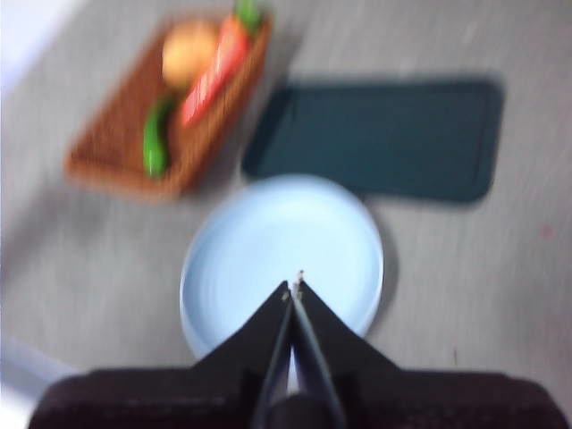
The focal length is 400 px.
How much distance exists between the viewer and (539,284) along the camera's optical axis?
32.3 cm

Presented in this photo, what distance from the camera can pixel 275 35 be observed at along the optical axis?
0.594 metres

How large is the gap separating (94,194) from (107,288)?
15.1cm

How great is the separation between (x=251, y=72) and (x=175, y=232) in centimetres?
22.1

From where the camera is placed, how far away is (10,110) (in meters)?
0.742

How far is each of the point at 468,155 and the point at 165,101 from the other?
1.321ft

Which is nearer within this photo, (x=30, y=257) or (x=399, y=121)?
(x=399, y=121)

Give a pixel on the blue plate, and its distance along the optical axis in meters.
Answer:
[278,242], 0.421 meters

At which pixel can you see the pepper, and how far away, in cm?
[158, 138], 53.0 cm

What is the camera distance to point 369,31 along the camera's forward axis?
531 millimetres

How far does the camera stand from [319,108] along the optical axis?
19.16 inches

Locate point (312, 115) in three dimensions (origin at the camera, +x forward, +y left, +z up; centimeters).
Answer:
(48.5, -2.3, 11.8)

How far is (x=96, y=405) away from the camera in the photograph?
52mm

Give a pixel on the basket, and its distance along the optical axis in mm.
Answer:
[112, 147], 547 mm

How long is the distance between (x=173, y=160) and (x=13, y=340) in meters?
0.283

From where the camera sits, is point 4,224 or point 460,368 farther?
point 4,224

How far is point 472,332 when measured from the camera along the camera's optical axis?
321 mm

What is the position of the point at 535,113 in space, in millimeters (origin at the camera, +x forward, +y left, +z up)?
(394, -236, 97)

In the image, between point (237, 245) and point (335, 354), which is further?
point (237, 245)

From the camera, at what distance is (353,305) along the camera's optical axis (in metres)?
0.362
